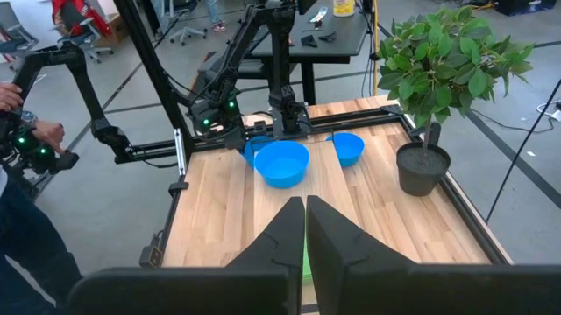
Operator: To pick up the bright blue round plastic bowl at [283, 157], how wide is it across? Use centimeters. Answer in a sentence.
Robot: The true width of the bright blue round plastic bowl at [283, 157] is 11 cm.
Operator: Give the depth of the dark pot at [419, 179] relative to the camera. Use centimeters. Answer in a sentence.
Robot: The z-distance from the camera to the dark pot at [419, 179] is 67 cm.
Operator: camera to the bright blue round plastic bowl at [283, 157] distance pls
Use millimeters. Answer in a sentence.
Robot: The bright blue round plastic bowl at [283, 157] has a depth from the camera of 645 mm.
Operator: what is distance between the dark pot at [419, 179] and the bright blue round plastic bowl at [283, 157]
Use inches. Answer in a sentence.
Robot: distance from the dark pot at [419, 179] to the bright blue round plastic bowl at [283, 157] is roughly 13 in
